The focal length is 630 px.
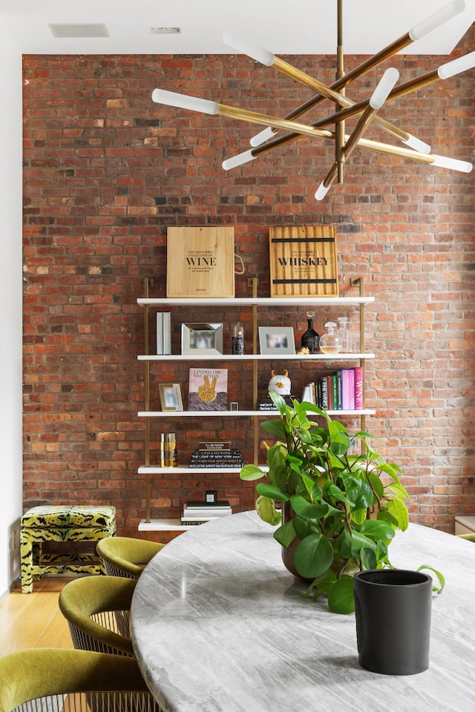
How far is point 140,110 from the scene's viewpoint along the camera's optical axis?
14.6ft

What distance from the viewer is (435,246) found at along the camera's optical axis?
450 centimetres

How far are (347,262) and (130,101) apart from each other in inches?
75.3

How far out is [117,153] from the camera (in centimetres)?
446

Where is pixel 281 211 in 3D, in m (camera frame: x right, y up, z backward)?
(0.31, 1.03, -4.48)

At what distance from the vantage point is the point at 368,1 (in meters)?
3.79

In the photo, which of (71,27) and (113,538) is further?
(71,27)

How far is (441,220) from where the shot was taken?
4.50 metres

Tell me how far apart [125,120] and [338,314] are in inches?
80.3

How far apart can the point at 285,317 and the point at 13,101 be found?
7.77ft

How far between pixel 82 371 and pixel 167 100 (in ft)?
9.44

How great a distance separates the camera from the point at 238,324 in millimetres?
4422

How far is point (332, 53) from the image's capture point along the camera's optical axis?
4.49m

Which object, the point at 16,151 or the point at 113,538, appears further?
the point at 16,151

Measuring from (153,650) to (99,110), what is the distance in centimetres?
410

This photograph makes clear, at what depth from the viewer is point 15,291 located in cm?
429

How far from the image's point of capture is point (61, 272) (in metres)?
4.45

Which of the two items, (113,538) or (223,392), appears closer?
(113,538)

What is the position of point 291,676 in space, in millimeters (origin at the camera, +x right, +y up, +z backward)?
(91, -539, -1062)

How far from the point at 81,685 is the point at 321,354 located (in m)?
3.16

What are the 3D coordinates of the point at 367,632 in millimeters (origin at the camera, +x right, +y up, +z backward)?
(218, -466, -1062)
